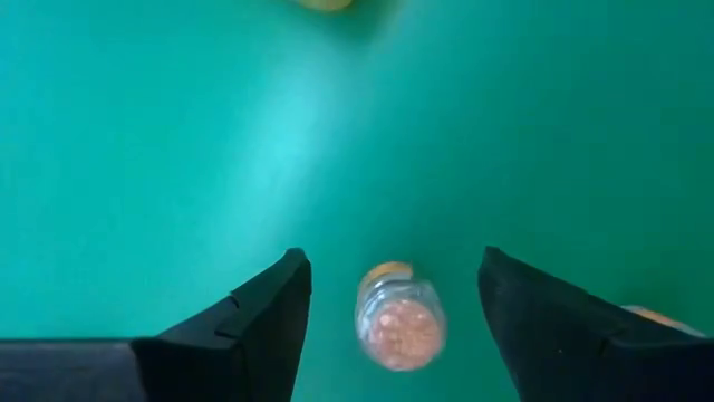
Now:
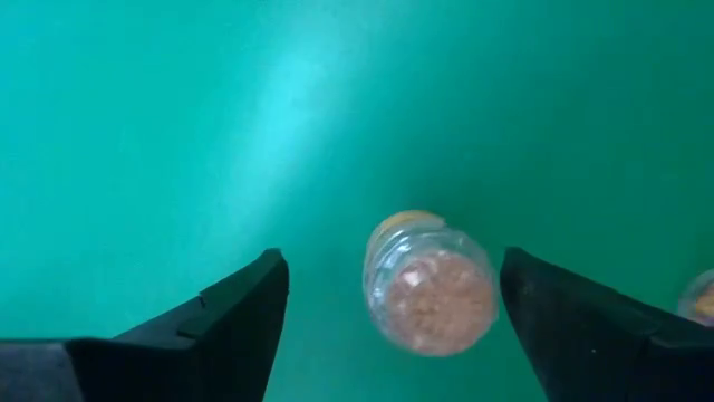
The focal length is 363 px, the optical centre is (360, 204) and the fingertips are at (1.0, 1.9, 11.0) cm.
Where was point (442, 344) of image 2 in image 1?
[406, 362]
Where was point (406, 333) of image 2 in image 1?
[382, 355]
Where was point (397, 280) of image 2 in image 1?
[377, 319]
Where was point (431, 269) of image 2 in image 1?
[398, 312]
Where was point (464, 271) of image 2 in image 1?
[420, 314]
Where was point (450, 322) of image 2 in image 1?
[411, 347]
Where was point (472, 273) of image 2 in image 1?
[425, 315]
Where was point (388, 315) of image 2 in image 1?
[371, 342]
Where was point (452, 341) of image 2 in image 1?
[413, 360]
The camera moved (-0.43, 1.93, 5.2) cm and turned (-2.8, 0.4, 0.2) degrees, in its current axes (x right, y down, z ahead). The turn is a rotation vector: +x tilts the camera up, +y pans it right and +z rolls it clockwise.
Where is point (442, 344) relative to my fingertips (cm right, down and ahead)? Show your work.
In image 1: (406, 362)
Lens distortion: small
Without the rotation = (406, 362) rotated by (2.8, -0.4, -0.2) degrees = (403, 341)
Shift in x = 403 - 442 = -39 px
Pixels from centre = 403 - 360 = 43 px
Depth = (focal length * move right - pixels from centre * move ahead) / shift = (363 * (-0.43) - 43 * 5.2) / (-39) = (-156.09 - 223.6) / (-39) = -379.69 / (-39) = 9.7 cm
Right of the camera = (x - centre x) * depth / focal length = (442 - 360) * 9.7 / 363 = 2.2 cm
Down from the camera = (y - centre y) * depth / focal length = (344 - 204) * 9.7 / 363 = 3.7 cm
From the fingertips = (right, down, depth) - fingertips = (2.2, 3.7, 9.7) - (1.0, 1.9, 11.0) = (1.2, 1.8, -1.3) cm
Between the fingers? maybe
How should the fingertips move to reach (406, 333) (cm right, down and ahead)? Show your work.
In image 1: (382, 355)
Lens distortion: small
Without the rotation = (382, 355) rotated by (2.8, -0.4, -0.2) degrees = (380, 334)
Shift in x = 380 - 406 = -26 px
Pixels from centre = 380 - 360 = 20 px
Depth = (focal length * move right - pixels from centre * move ahead) / shift = (363 * (-0.43) - 20 * 5.2) / (-26) = (-156.09 - 104) / (-26) = -260.09 / (-26) = 10.0 cm
Right of the camera = (x - centre x) * depth / focal length = (406 - 360) * 10.0 / 363 = 1.3 cm
Down from the camera = (y - centre y) * depth / focal length = (333 - 204) * 10.0 / 363 = 3.6 cm
From the fingertips = (right, down, depth) - fingertips = (1.3, 3.6, 10.0) - (1.0, 1.9, 11.0) = (0.3, 1.7, -1.0) cm
Between the fingers? maybe
